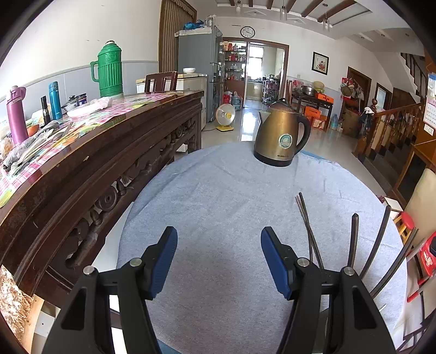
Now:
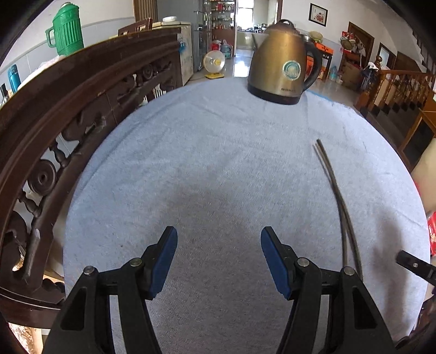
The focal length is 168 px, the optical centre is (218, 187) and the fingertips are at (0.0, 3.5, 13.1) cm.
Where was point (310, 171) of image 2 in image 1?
[290, 214]
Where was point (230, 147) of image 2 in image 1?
[240, 199]
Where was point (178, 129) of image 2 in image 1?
[206, 183]
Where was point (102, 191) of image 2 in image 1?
[154, 217]
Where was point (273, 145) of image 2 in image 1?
[267, 197]
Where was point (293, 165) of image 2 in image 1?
[279, 210]
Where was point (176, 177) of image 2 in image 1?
[207, 214]
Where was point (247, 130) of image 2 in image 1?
[251, 187]
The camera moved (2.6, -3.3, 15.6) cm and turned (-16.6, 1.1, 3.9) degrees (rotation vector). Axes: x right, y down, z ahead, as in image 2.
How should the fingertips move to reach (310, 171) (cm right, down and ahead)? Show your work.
In image 1: (290, 214)
Lens distortion: too large to triangulate
Estimated depth: about 23.9 cm
Right of the camera: about 14.8 cm
Down from the camera: about -2.5 cm
From the fingertips = (right, down, depth) - fingertips = (14.8, -2.5, 23.9) - (0.0, 3.5, 13.1) = (14.8, -6.0, 10.8) cm
If I closed now, would that point be between the fingertips? no
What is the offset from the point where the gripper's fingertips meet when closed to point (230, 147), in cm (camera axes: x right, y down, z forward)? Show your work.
In image 1: (240, 199)
Lens distortion: small
Without the rotation = (240, 199) rotated by (16.6, -1.1, -3.9) degrees = (236, 148)
Parallax in x = 236 - 230 = 6 px, too small to triangulate
Estimated depth: about 26.4 cm
Right of the camera = (x - centre x) * depth / focal length = (230 - 218) * 26.4 / 168 = 1.9 cm
Down from the camera = (y - centre y) * depth / focal length = (147 - 187) * 26.4 / 168 = -6.3 cm
From the fingertips = (right, down, depth) - fingertips = (1.9, -6.3, 26.4) - (0.0, 3.5, 13.1) = (1.9, -9.8, 13.3) cm
If I closed now, would that point be between the fingertips? no
